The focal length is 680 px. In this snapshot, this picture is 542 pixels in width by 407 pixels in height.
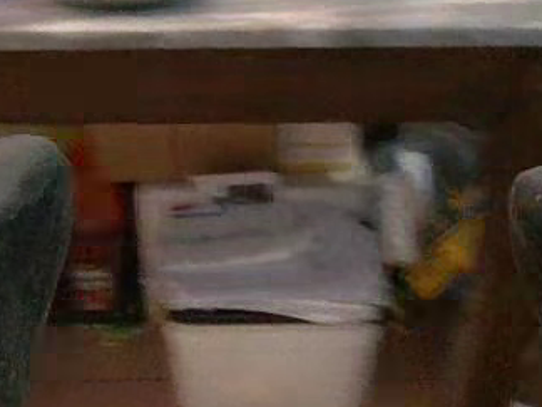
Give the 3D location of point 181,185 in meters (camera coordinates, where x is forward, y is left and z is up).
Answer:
(1.121, 0.147, 0.032)

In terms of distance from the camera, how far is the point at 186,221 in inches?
43.13

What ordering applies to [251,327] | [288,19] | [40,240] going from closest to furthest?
1. [40,240]
2. [288,19]
3. [251,327]

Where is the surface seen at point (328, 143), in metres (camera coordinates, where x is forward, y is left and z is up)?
(1.159, -0.098, 0.104)

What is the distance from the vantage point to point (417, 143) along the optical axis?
1.19 m

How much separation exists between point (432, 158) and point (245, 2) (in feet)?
2.24

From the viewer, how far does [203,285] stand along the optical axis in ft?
3.21

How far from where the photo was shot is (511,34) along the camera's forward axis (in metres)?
0.52

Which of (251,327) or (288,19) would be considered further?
(251,327)

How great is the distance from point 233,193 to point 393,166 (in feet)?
0.89

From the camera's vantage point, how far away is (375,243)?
1049mm

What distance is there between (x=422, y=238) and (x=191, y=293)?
0.38 m

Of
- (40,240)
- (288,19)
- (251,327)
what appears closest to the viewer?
(40,240)

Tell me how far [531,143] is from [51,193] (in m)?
0.57

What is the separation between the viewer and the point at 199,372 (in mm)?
1053

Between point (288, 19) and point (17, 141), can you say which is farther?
point (288, 19)

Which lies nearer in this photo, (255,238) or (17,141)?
(17,141)

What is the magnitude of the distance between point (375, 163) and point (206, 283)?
1.228 ft

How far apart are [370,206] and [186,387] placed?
15.93 inches

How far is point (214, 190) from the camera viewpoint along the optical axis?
1.10 m

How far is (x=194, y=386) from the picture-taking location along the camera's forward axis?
1074mm

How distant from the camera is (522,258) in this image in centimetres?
10.3

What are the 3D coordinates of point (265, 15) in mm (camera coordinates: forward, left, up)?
(535, 5, 151)
